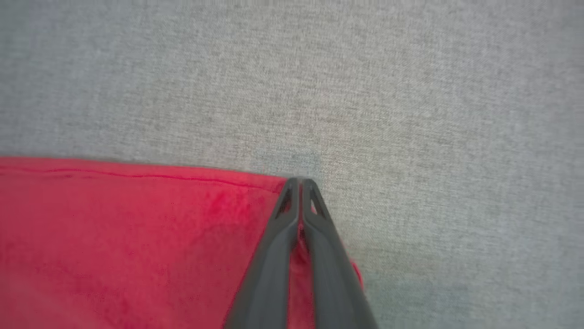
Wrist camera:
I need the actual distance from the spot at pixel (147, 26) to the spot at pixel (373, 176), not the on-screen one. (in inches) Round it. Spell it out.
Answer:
five inches
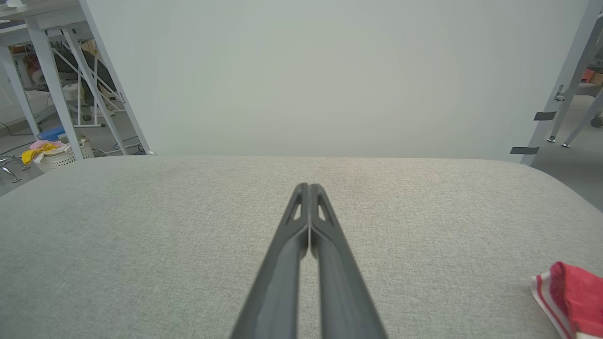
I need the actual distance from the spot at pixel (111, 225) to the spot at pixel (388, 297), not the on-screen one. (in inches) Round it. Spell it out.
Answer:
fourteen inches
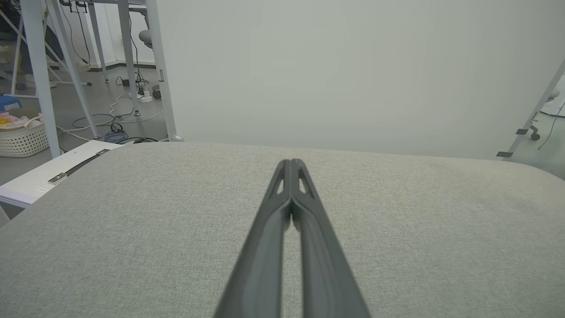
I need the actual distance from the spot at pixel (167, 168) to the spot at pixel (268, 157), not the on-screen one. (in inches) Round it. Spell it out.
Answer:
seven inches
